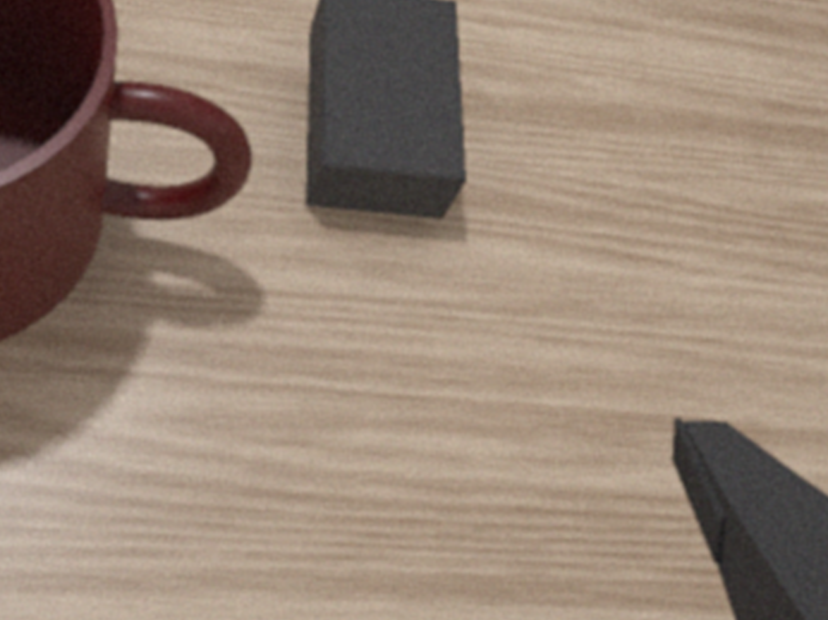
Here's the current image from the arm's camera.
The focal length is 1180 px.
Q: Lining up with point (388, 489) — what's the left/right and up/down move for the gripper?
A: Right 0.3 inches, down 5.2 inches
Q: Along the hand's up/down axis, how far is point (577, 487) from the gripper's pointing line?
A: Down 5.6 inches
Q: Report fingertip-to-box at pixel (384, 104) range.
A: 10.1 inches
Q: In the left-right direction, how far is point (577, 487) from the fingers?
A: Right 2.5 inches
